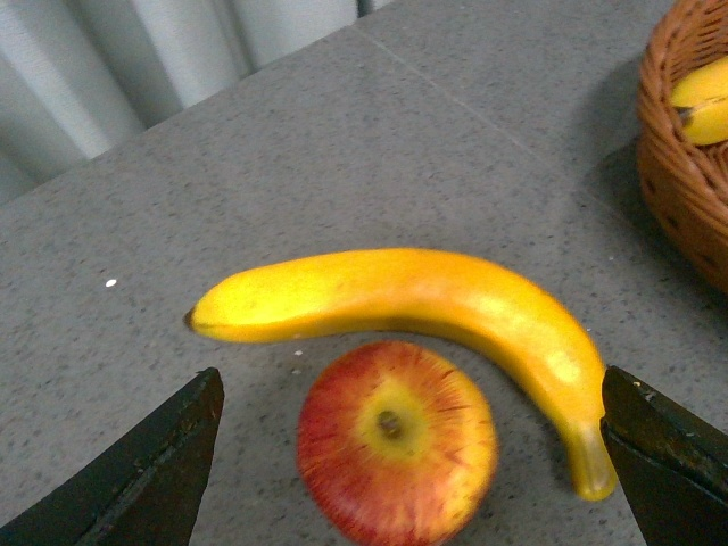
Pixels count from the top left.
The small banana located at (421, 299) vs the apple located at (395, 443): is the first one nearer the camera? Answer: No.
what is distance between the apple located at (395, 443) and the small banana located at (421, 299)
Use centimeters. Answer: It comes to 6.9 cm.
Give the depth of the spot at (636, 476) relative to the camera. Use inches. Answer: It's about 3.4 in away.
